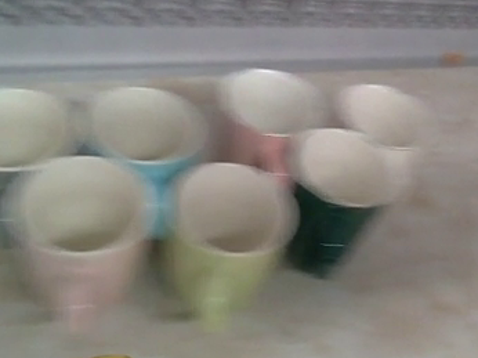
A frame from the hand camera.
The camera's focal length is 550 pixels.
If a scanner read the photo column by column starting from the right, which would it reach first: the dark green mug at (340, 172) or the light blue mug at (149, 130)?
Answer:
the dark green mug
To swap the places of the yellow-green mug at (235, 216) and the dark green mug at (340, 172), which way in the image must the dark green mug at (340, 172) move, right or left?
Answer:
left
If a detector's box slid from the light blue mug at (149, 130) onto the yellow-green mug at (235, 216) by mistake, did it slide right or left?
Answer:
right
